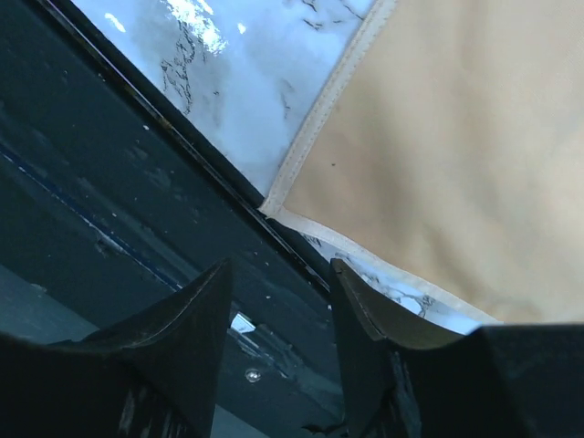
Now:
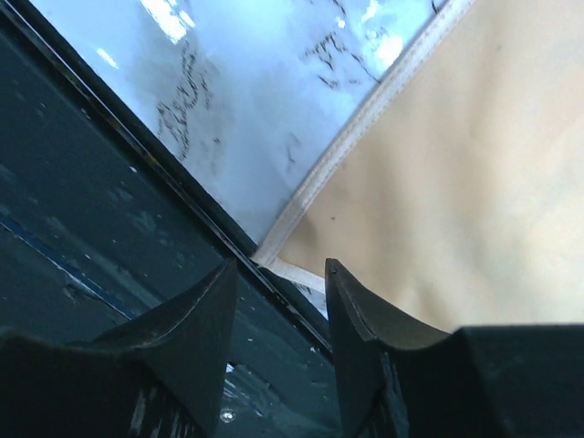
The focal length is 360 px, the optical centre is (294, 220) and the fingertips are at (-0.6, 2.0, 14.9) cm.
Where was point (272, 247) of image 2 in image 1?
[277, 197]
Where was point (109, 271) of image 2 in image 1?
[134, 229]
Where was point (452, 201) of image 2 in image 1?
[452, 139]
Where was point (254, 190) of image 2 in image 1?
[255, 140]
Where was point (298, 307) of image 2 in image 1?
[310, 261]
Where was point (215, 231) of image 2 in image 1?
[224, 184]
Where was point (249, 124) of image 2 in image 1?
[244, 74]
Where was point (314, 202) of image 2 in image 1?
[313, 148]
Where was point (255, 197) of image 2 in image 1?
[256, 146]
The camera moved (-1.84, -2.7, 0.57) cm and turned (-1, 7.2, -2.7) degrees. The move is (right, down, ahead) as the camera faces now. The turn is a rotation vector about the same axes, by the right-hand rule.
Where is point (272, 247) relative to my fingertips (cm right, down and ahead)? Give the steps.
In image 1: (277, 197)
Lens distortion: small
With the camera's turn undone = (277, 197) rotated by (1, -7.2, 2.7) degrees = (232, 188)
Disparity in y = 188 − 247 = -59 px
Pixels from centre = 188 − 220 = -32 px
Depth = (focal length × move down − pixels from centre × move ahead) ÷ disparity = (360 × (-2.7) − (-32) × 0.57) ÷ (-59) = (-972 − (-18.24)) ÷ (-59) = -953.76 ÷ (-59) = 16.2 cm
Right of the camera = (x − centre x) × depth ÷ focal length = (272 − 294) × 16.2 ÷ 360 = -1.0 cm
Down from the camera = (y − centre y) × depth ÷ focal length = (247 − 220) × 16.2 ÷ 360 = 1.2 cm
Offset = (right, down, depth) − fingertips = (-1.0, 1.2, 16.2) − (-0.6, 2.0, 14.9) = (-0.4, -0.8, 1.3) cm
If I closed now, would that point be between the fingertips? maybe
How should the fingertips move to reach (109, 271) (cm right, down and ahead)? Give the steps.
In image 1: (134, 229)
Lens distortion: small
With the camera's turn undone = (134, 229) rotated by (1, -7.2, 2.7) degrees = (76, 214)
Disparity in y = 214 − 271 = -57 px
Pixels from centre = 214 − 220 = -6 px
Depth = (focal length × move down − pixels from centre × move ahead) ÷ disparity = (360 × (-2.7) − (-6) × 0.57) ÷ (-57) = (-972 − (-3.42)) ÷ (-57) = -968.58 ÷ (-57) = 17.0 cm
Right of the camera = (x − centre x) × depth ÷ focal length = (109 − 294) × 17.0 ÷ 360 = -8.7 cm
Down from the camera = (y − centre y) × depth ÷ focal length = (271 − 220) × 17.0 ÷ 360 = 2.4 cm
Offset = (right, down, depth) − fingertips = (-8.7, 2.4, 17.0) − (-0.6, 2.0, 14.9) = (-8.1, 0.4, 2.1) cm
If I closed now, would that point be between the fingertips? no
